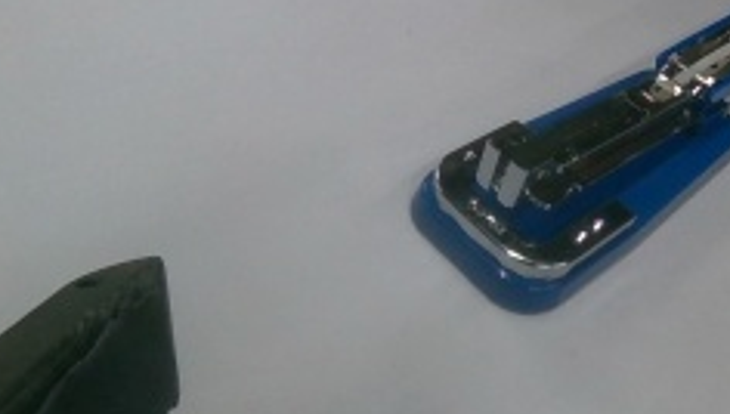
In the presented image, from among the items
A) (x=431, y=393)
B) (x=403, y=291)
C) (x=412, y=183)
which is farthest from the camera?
(x=412, y=183)

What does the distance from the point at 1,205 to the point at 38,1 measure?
108 mm

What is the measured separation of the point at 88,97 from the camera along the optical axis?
0.239 meters

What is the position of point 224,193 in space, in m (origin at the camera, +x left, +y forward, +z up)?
(0.044, 0.215, 0.004)

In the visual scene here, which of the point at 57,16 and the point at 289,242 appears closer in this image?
the point at 289,242

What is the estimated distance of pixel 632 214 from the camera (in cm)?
20.5

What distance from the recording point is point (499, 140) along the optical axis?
0.185m

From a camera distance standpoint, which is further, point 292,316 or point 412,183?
point 412,183

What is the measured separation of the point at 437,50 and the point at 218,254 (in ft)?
0.443

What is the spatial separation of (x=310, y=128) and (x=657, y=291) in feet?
0.421

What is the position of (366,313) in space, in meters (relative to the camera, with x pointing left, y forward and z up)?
(-0.001, 0.189, -0.030)

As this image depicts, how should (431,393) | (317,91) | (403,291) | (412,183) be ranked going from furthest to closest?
(317,91) → (412,183) → (403,291) → (431,393)

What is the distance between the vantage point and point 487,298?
7.70 inches

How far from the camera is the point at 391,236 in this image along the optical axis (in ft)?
0.688

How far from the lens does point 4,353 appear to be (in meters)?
0.069

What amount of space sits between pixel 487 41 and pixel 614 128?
95 millimetres

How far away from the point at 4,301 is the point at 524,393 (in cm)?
14.0

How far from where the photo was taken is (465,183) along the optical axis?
20.5cm

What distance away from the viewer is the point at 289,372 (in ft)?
0.574

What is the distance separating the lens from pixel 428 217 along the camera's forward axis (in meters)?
0.207

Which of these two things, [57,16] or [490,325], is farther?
[57,16]

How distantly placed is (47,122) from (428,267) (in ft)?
0.441

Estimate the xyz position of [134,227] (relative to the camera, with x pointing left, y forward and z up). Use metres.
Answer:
(0.068, 0.203, -0.006)
